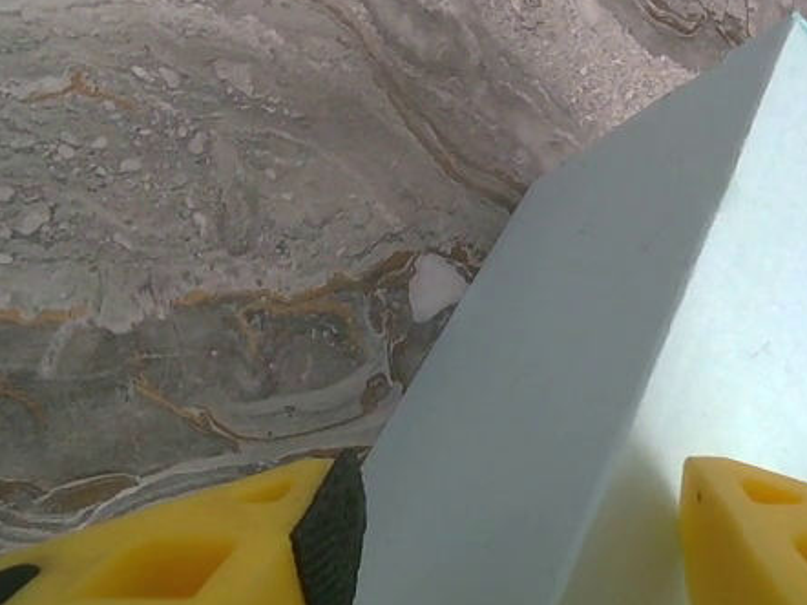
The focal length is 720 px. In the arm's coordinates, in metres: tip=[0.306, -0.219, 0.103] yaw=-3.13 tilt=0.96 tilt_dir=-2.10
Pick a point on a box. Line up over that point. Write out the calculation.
Box: at (680, 265)
Where the gripper would land: (282, 487)
Error right in the image ≈ 0.026 m
Error up in the image ≈ 0.034 m
Image right, in the arm's axes = (cos(yaw), sin(yaw)) = (cos(-3.13), sin(-3.13)) = (-1.000, -0.012)
Image up, in the arm's axes = (-sin(yaw), cos(yaw)) = (0.012, -1.000)
Move = error right · image right + error up · image up = 0.026 · (-1.000, -0.012) + 0.034 · (0.012, -1.000) = (-0.026, -0.034) m
Target = tip + move = (0.306, -0.219) + (-0.026, -0.034) = (0.280, -0.253) m
Distance to move = √((-0.026)² + (-0.034)²) = 0.043 m
Lined up to begin with (within 0.02 m)? 0.043 ≥ 0.02, so no
